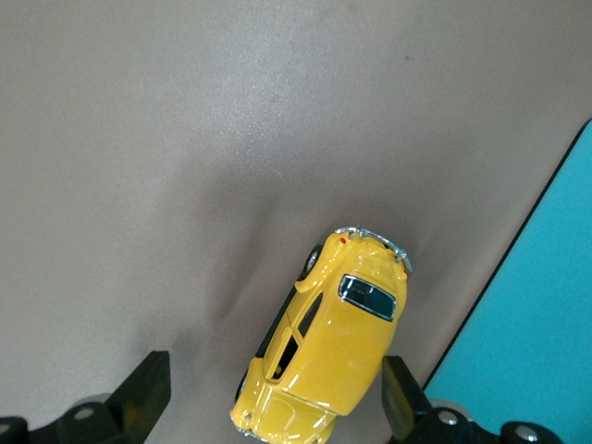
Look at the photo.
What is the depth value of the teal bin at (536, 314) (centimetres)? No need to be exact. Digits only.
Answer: 18
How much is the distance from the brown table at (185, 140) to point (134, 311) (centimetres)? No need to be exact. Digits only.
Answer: 8
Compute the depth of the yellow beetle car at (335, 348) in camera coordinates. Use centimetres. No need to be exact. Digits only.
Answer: 14
